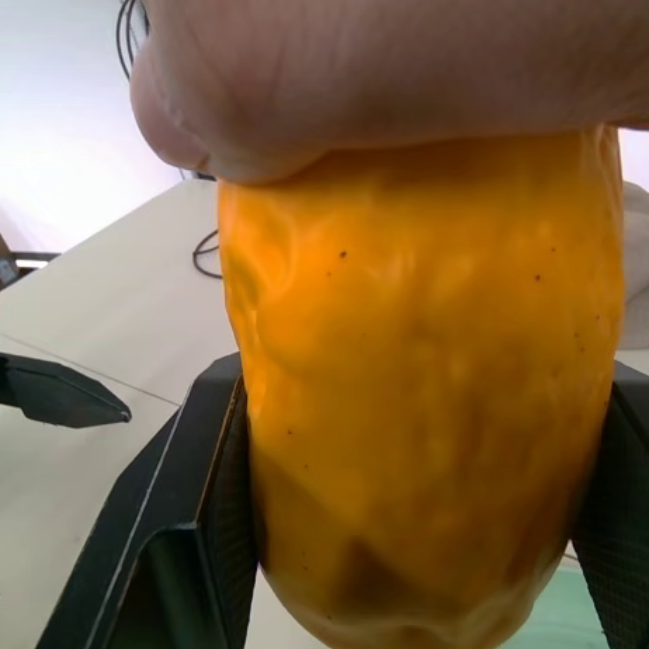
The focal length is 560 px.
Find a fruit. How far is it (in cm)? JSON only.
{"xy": [426, 294], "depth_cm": 5.6}
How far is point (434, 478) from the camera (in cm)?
6.1
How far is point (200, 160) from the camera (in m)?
0.06
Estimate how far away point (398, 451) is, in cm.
6.1
